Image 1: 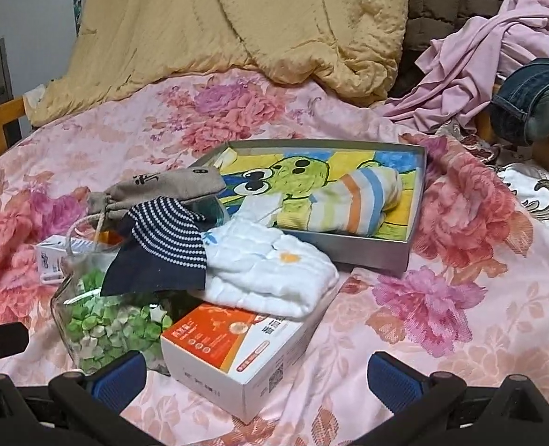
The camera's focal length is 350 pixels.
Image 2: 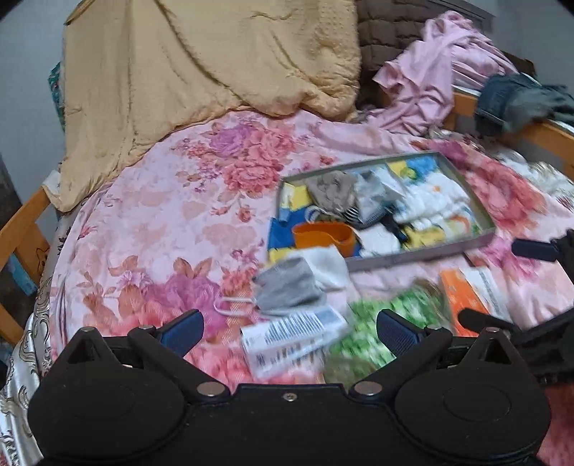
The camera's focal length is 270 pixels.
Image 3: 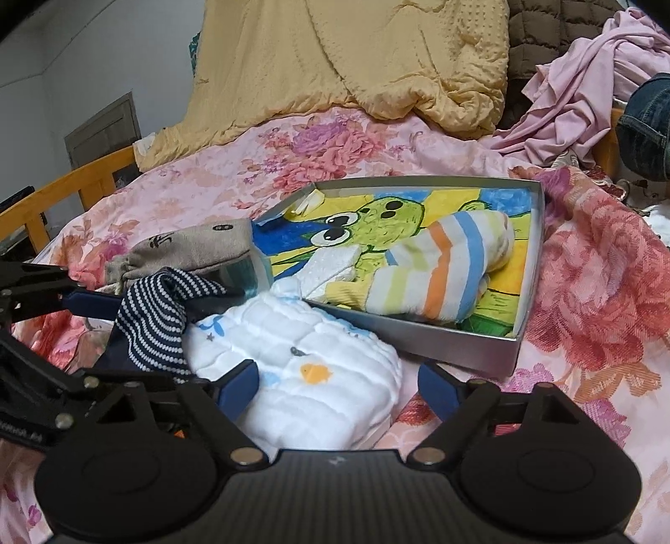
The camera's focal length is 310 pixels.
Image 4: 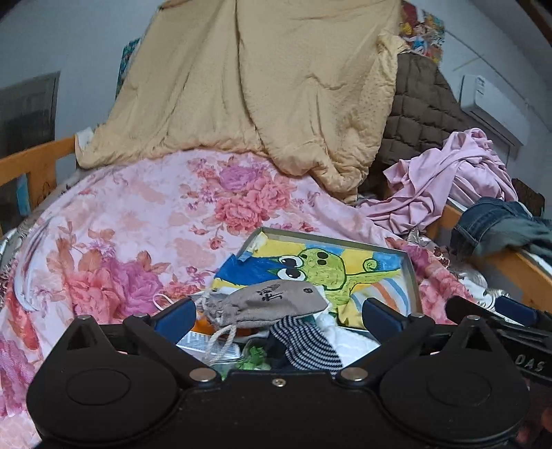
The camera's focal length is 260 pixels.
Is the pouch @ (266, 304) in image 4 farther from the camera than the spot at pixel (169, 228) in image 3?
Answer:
Nope.
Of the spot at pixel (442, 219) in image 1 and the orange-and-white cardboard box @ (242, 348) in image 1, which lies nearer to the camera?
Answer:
The orange-and-white cardboard box @ (242, 348) in image 1.
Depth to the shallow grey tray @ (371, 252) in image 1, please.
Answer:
Around 31.1 cm.
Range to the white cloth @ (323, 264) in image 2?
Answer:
Around 34.0 cm.
